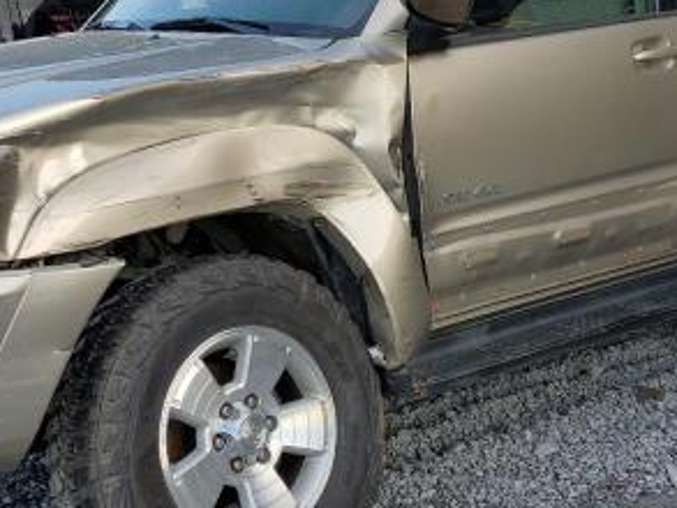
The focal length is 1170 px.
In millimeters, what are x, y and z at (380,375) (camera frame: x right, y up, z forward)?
(112, -327, 3159)

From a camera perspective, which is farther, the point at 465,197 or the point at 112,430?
the point at 465,197

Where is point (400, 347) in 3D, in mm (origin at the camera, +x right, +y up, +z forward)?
(160, -241, 3014)

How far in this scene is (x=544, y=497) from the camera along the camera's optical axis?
3.38m

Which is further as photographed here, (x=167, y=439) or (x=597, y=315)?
(x=597, y=315)

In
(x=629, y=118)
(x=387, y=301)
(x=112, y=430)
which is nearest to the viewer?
(x=112, y=430)

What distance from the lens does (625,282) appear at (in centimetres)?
375

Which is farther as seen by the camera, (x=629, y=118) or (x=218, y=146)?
(x=629, y=118)

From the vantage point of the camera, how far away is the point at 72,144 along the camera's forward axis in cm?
247

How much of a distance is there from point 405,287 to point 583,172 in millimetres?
802

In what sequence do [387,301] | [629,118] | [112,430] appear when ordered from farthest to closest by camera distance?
[629,118] → [387,301] → [112,430]

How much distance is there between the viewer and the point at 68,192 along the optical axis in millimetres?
2448

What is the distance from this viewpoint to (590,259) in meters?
3.56

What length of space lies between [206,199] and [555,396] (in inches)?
79.8

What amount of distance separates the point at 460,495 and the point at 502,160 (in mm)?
978

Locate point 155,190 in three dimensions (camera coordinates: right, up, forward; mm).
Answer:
(-399, 139, 2555)

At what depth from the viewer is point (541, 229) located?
3.37 metres

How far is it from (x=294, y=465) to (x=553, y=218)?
1079mm

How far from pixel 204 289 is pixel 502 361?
1.00 meters

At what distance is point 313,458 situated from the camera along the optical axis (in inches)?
112

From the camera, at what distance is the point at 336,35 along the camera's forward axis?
10.1 ft

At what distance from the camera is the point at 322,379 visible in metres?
2.84

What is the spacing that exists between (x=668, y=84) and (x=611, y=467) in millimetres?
1207
